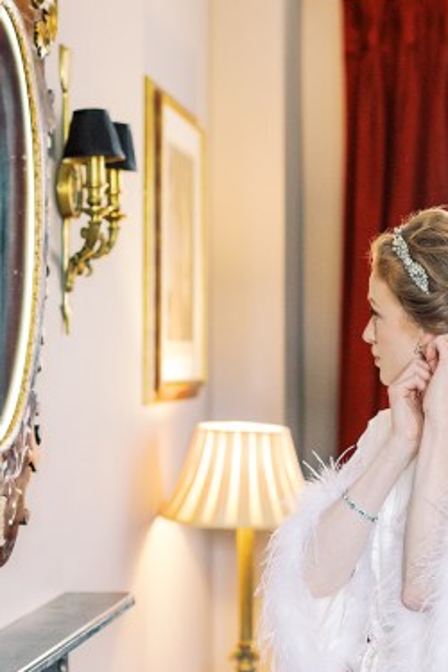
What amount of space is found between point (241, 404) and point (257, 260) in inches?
15.8

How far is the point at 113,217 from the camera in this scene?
8.73 ft

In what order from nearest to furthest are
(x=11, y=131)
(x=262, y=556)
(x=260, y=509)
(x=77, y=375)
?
(x=11, y=131) < (x=77, y=375) < (x=260, y=509) < (x=262, y=556)

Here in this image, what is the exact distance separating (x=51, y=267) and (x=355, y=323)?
1.65m

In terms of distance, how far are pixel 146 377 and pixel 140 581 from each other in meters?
0.45

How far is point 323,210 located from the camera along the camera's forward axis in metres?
4.26

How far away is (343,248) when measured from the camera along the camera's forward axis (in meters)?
4.12

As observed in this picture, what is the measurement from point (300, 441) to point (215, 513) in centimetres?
91

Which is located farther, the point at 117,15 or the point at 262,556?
the point at 262,556

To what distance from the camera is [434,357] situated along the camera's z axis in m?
2.14

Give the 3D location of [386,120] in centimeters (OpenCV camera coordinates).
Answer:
(46, -61, 413)

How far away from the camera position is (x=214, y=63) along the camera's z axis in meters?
4.11

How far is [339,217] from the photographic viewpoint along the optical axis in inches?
167

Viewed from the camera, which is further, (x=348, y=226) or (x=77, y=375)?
(x=348, y=226)

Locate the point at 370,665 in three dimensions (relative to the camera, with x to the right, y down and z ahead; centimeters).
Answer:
(23, 51, 225)

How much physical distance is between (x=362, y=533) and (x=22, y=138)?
808 mm

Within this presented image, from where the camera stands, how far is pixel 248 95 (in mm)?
4078

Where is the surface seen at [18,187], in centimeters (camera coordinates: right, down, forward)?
(-32, -23, 228)

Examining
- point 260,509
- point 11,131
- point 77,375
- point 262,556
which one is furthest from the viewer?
point 262,556

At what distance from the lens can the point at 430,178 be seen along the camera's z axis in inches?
160

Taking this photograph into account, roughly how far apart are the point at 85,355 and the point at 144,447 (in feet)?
1.81

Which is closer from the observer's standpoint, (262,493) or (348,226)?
(262,493)

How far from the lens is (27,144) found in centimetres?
231
